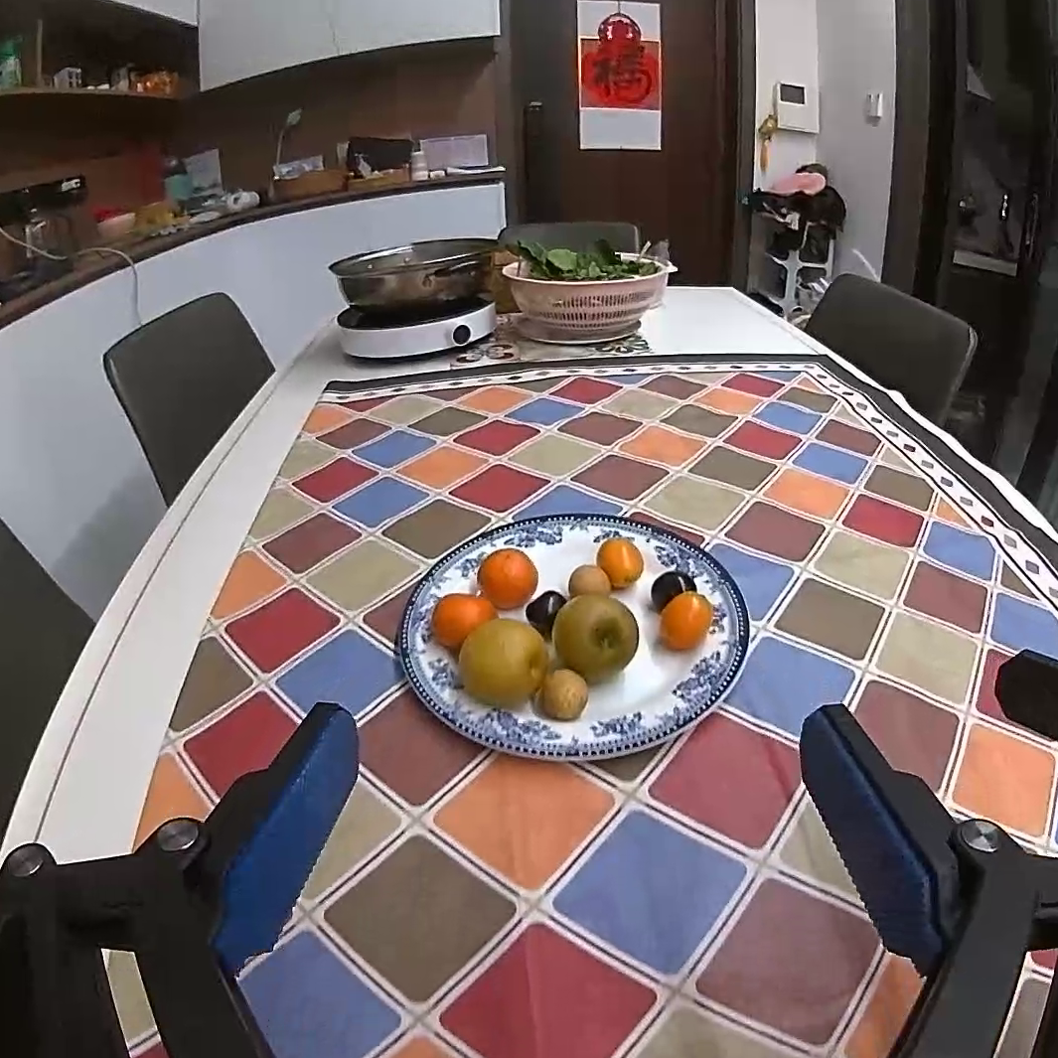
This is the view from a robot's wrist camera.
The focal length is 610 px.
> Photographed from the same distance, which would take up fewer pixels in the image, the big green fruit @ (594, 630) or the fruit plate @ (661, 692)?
The big green fruit
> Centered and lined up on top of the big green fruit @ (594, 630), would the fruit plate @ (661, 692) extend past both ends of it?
Yes
